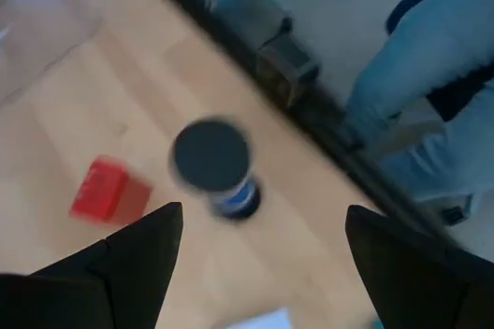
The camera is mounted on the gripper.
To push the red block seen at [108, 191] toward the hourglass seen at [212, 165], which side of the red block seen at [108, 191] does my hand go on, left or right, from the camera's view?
left
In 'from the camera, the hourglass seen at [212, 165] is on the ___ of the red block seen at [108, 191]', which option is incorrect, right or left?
left
